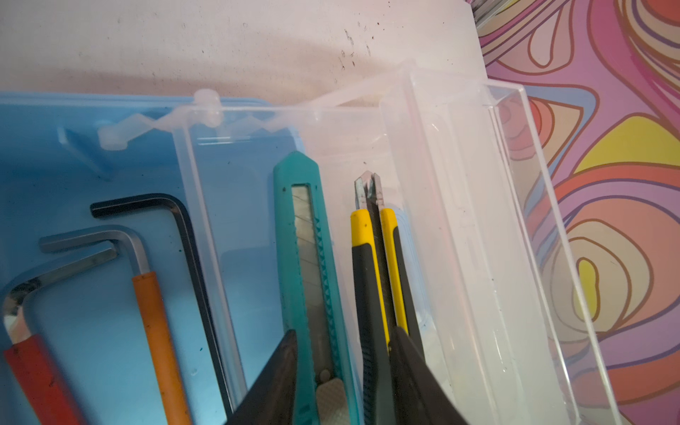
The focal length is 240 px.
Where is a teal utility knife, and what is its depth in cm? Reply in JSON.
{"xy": [327, 404], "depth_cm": 10.3}
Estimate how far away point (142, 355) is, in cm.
14.0
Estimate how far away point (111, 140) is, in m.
0.104
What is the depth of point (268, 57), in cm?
21.7
